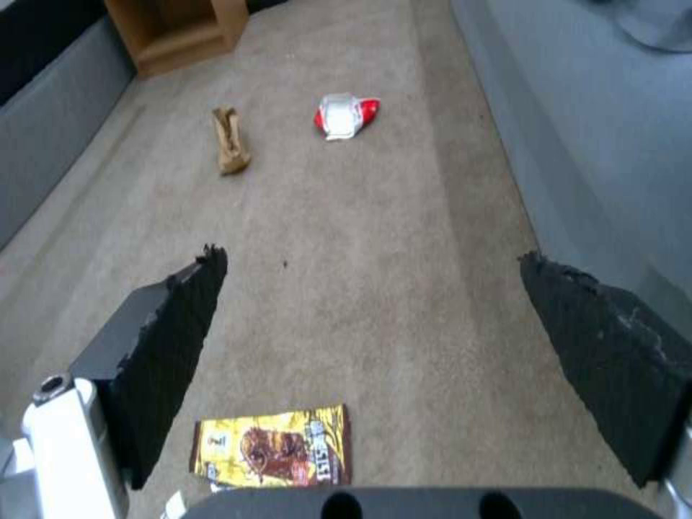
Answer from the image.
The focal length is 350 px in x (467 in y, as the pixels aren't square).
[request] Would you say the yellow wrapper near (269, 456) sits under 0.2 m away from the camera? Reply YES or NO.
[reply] NO
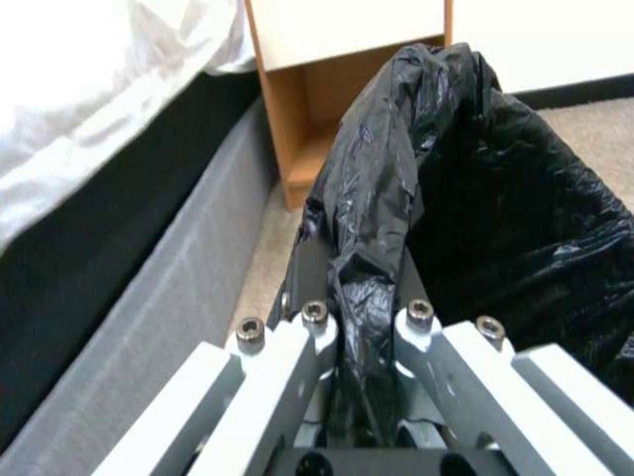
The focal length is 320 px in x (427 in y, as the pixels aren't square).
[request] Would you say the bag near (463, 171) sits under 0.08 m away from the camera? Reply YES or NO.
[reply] NO
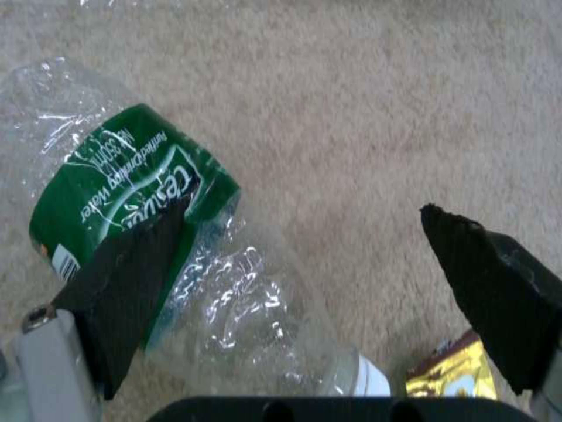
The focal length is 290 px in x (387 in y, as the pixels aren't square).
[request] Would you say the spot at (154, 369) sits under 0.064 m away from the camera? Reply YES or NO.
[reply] NO
